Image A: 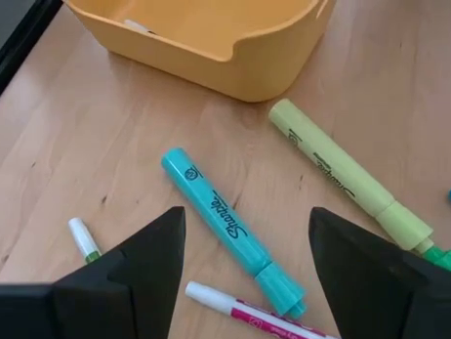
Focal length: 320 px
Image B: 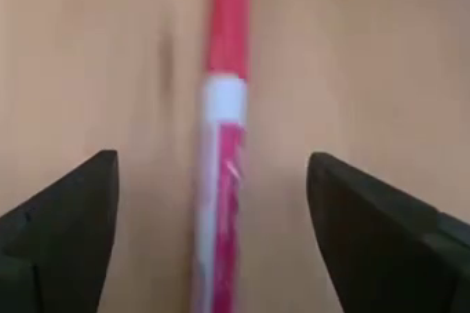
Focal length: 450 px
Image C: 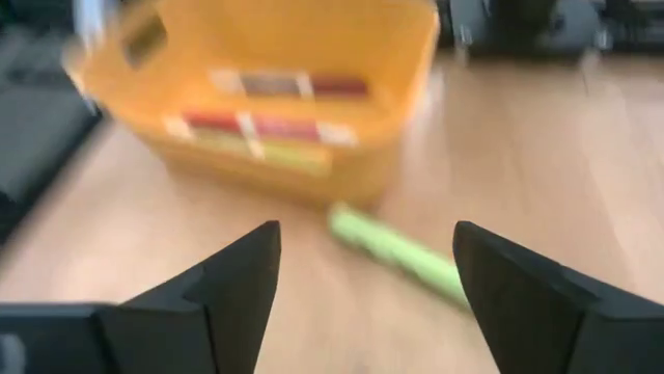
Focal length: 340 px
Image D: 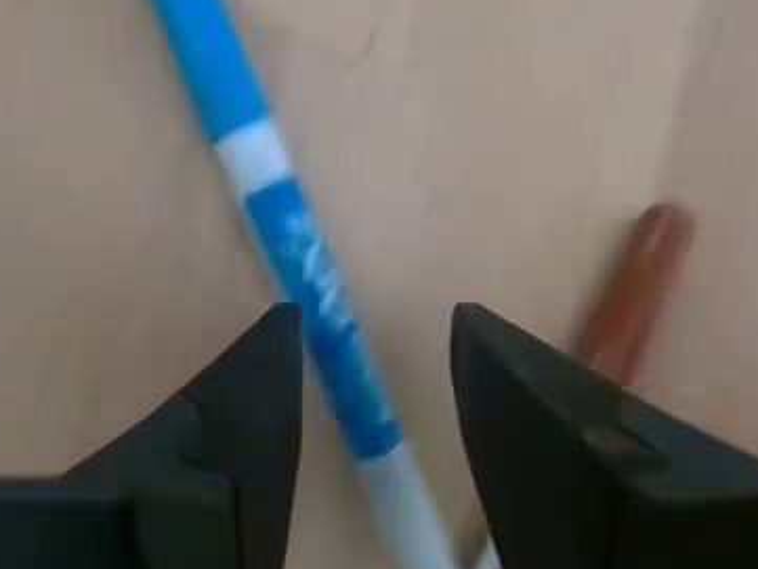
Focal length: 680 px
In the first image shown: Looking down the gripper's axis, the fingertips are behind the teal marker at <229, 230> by 63 mm.
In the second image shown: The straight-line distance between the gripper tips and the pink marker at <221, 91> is 27 mm.
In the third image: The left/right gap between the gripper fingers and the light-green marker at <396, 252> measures 26 mm to the right.
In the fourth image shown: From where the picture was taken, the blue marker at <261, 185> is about 117 mm away.
